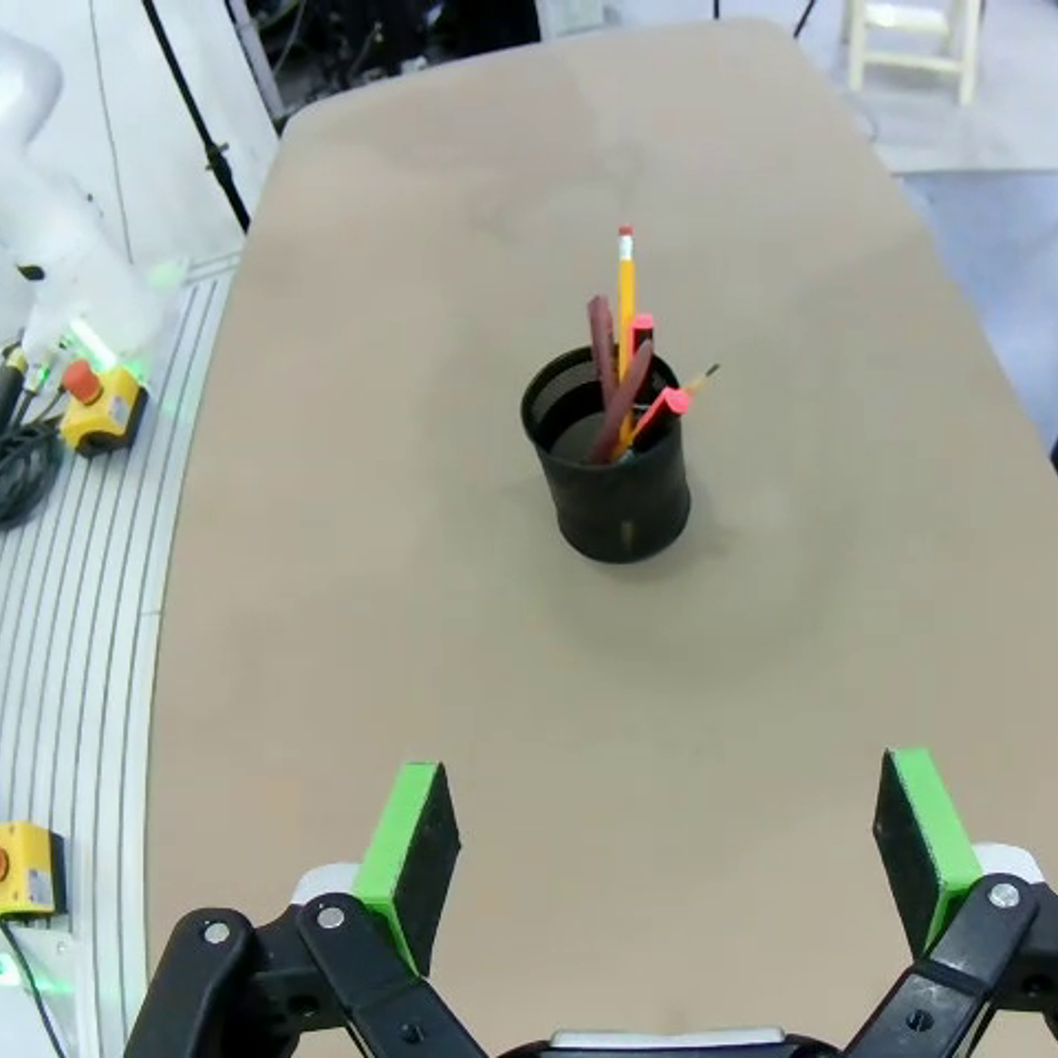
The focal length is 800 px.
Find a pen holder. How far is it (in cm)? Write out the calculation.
Pixel: (624, 508)
Edges: (576, 352), (647, 556)
Apparent size = √((647 − 576)² + (556 − 352)²) = 216 px
Physical size ≈ 12.2 cm
Distance = focal length × physical size / apparent size = 800 × 12.2 / 216 = 45.2 cm
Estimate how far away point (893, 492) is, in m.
0.478
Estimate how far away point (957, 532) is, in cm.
46.1
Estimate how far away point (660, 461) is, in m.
0.401
